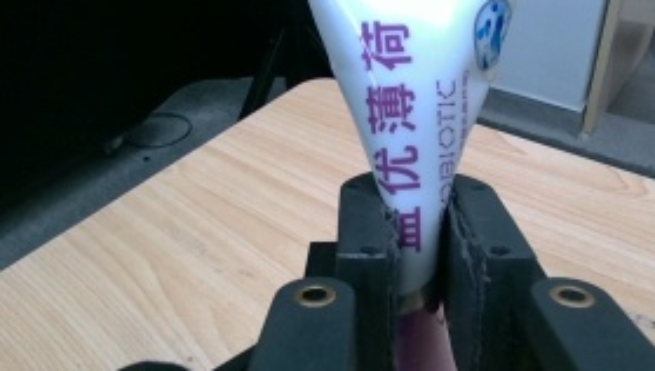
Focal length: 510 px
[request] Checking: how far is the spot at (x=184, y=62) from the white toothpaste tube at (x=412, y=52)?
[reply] Roughly 162.8 centimeters in a straight line.
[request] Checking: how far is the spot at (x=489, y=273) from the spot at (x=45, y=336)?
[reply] Roughly 27.9 centimeters in a straight line.
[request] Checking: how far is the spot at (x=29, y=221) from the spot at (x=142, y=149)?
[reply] Roughly 36.4 centimeters in a straight line.
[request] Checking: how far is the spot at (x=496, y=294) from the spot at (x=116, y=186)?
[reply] Roughly 152.9 centimeters in a straight line.
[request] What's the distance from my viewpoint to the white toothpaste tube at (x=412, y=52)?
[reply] Estimated at 7.6 centimeters.
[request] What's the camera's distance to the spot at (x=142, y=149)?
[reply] Maybe 160.4 centimeters.
